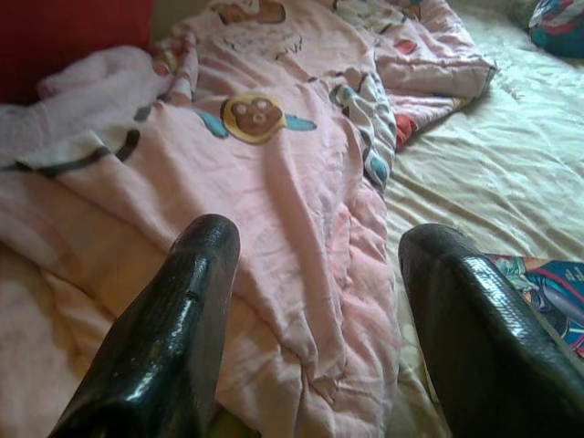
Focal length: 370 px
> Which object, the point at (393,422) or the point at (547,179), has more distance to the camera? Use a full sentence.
Comparing how far the point at (393,422) and the point at (547,179) are from the camera, the farther is the point at (547,179).
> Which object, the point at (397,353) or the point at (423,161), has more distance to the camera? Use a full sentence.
Comparing how far the point at (397,353) and the point at (423,161) are from the camera, the farther is the point at (423,161).
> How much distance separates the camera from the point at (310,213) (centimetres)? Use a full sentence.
The camera is separated from the point at (310,213) by 30.2 cm.
